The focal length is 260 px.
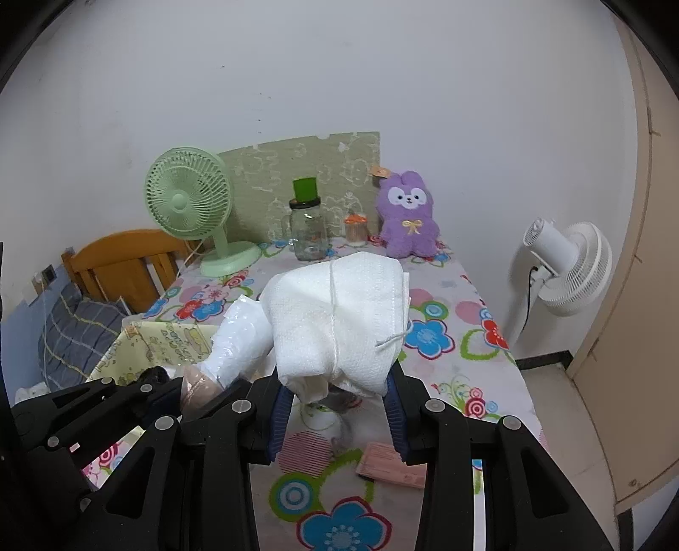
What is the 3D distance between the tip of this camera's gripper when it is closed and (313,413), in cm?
19.3

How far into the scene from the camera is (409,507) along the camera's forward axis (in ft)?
0.584

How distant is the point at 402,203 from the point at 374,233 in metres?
0.165

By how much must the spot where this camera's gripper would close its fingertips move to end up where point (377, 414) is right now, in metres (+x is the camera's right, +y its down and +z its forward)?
(0.045, 0.107, 0.147)

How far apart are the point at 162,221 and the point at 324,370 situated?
57.8 centimetres

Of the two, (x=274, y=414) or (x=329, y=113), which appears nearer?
(x=274, y=414)

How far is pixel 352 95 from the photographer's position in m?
0.511

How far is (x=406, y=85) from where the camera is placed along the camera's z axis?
48.1 centimetres

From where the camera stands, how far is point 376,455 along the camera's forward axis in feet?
0.744

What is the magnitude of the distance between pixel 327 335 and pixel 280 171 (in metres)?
0.649

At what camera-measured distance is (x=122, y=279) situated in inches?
32.14

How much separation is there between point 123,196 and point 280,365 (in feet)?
3.281

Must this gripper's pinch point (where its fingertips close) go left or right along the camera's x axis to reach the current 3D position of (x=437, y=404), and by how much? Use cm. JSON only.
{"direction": "right", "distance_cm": 3.2}

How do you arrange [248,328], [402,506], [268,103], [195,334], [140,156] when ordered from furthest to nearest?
[140,156], [268,103], [195,334], [402,506], [248,328]

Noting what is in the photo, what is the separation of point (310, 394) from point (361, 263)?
63mm

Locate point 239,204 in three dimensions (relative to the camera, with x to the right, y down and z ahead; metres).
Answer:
(-0.283, -0.249, 0.689)

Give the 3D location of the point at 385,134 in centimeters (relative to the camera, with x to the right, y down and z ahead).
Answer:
(12.0, -39.0, 56.5)

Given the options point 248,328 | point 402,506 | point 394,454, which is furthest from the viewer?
point 394,454

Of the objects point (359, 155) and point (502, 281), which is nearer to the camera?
point (359, 155)

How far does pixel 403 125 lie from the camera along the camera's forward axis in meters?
0.545

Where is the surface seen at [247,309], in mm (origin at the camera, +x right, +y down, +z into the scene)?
(-52, 11, 145)

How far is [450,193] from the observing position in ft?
2.074

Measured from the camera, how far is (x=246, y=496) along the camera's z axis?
0.151 feet

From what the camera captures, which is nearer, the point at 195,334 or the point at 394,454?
the point at 394,454

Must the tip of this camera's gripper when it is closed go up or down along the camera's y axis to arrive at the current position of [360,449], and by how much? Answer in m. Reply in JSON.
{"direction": "down", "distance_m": 0.133}

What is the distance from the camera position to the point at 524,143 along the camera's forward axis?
513mm

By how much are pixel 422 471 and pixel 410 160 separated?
0.656 meters
